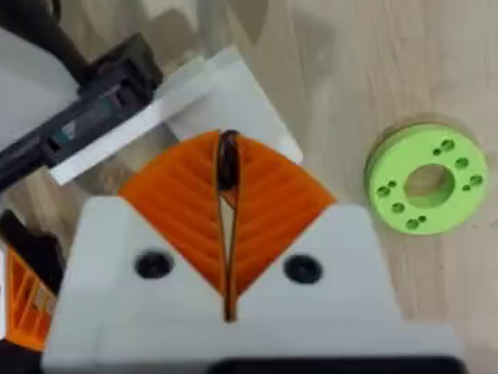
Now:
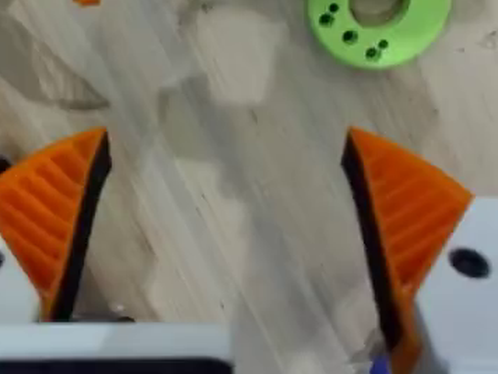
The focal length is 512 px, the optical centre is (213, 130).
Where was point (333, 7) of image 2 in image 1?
[392, 183]
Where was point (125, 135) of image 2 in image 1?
hidden
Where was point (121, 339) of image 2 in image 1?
on the gripper
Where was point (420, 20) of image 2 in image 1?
[456, 207]
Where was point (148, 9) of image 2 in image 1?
hidden
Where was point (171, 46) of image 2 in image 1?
hidden
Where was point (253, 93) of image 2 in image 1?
hidden
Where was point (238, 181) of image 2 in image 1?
hidden
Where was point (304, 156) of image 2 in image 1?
hidden
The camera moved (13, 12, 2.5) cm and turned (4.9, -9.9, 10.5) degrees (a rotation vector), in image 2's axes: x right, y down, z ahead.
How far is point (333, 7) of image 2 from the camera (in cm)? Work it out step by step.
Match in image 1: (392, 183)
Lens distortion: small
With the camera's turn undone = (392, 183) rotated by (-4.9, 9.9, -10.5) degrees = (513, 188)
Shift in y = 188 - 7 = 181 px
Pixels from centre = 188 - 130 = 58 px
Depth = (focal length * move down - pixels from centre * move ahead) / shift = (512 * 12 - 58 * 2.5) / 181 = (6144 - 145) / 181 = 5999 / 181 = 33.1 cm
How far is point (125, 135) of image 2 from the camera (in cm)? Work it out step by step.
Match in image 1: hidden, so can't triangulate
Depth ≈ 39.5 cm
